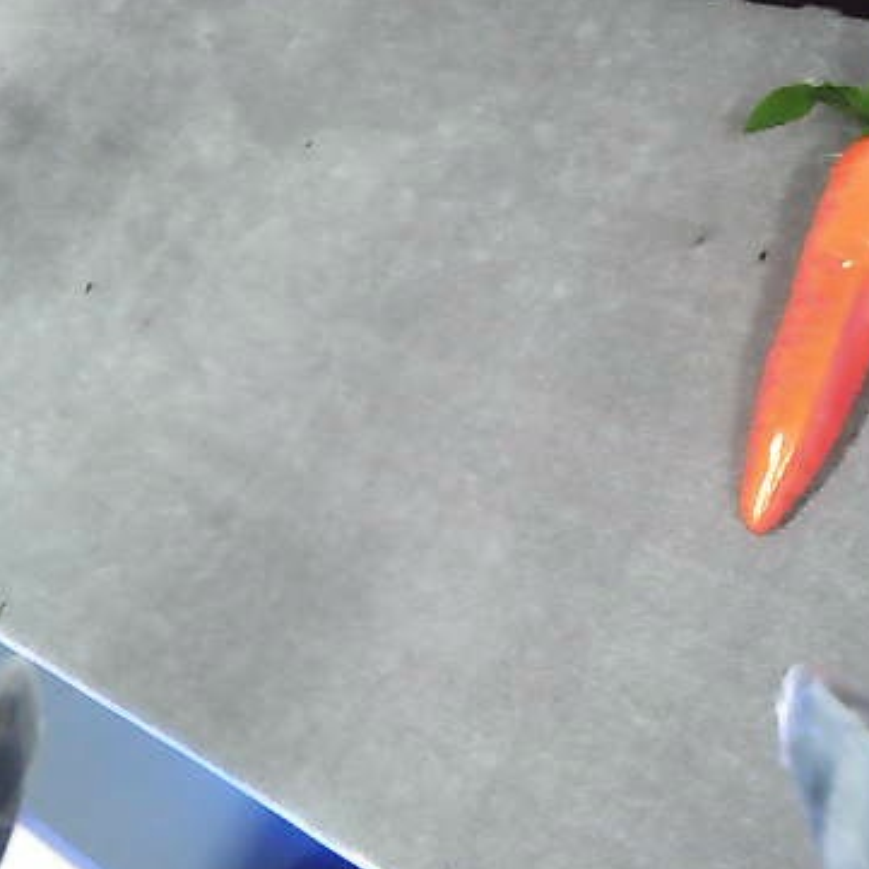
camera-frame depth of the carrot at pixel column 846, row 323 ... 13.6 in.
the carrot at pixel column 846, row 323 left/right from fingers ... Right 5.4 in.
